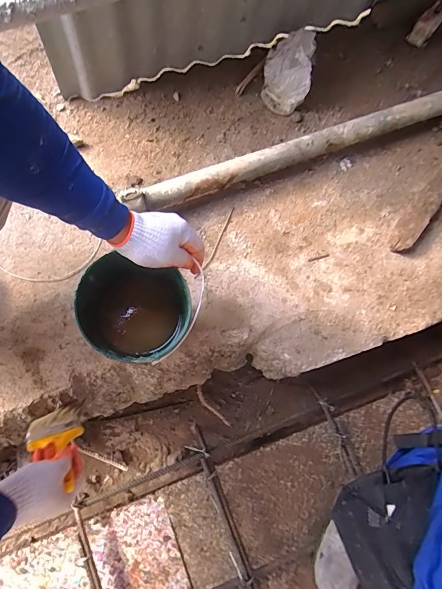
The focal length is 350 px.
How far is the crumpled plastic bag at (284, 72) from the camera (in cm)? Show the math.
Endpoints: (296, 30), (284, 115)
Actual size ≈ 19.7 cm
Apparent size = √((296 − 284)² + (115 − 30)²) = 86 px
Distance from the camera = focal length × actual size ÷ apparent size = 350 × 19.7 ÷ 86 = 80.2 cm
